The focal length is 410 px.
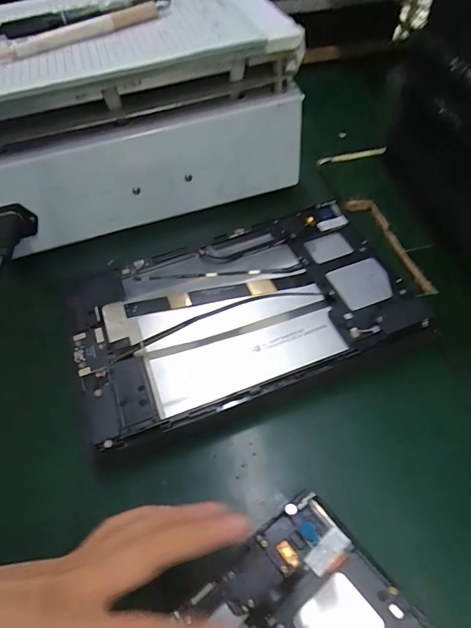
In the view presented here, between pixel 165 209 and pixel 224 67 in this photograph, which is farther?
pixel 165 209

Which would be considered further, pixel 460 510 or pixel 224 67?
pixel 224 67

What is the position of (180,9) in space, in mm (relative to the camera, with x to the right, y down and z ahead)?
(-47, -262, 360)

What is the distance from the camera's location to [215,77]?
1.054 feet

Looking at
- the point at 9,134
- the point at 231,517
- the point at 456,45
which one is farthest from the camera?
the point at 9,134

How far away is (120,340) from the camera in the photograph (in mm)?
294

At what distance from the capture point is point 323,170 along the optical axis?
0.43 metres

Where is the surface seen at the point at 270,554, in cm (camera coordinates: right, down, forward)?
(1.7, 12.0, 20.2)

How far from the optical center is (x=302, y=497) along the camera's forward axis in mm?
215

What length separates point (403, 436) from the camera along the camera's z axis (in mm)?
257

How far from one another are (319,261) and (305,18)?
0.45m

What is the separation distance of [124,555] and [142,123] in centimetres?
29.9

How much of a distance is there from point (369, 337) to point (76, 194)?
0.878 ft

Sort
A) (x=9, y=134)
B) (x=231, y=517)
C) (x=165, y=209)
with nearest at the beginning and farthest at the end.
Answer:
(x=231, y=517)
(x=9, y=134)
(x=165, y=209)

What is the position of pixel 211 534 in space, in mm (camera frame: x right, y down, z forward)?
(-11, 100, 184)

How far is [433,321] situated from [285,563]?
181mm

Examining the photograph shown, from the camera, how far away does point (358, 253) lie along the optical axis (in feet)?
1.08

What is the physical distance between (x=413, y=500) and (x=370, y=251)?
0.592 feet

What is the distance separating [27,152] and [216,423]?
0.26 m

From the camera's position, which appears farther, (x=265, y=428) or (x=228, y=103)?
(x=228, y=103)

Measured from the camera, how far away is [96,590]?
0.18 m

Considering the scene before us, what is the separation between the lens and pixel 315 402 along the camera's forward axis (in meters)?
0.27

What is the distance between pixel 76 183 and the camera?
348 millimetres
